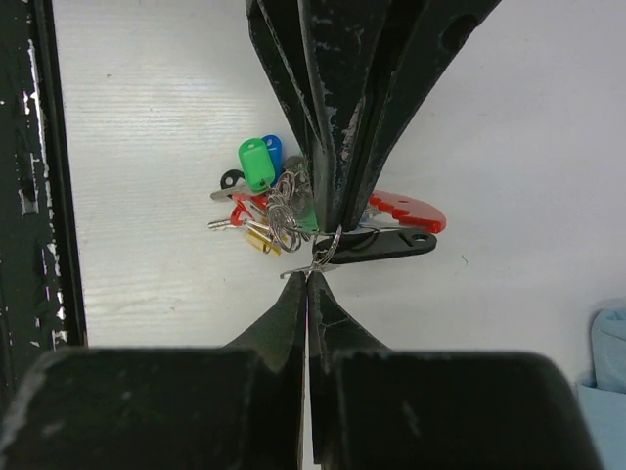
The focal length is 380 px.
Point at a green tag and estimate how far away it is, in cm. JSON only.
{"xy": [255, 159], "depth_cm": 27.2}
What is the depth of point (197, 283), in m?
0.294
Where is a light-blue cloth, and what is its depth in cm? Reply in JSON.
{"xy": [601, 397], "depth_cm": 31.8}
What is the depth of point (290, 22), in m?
0.110
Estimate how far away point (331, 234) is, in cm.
13.8
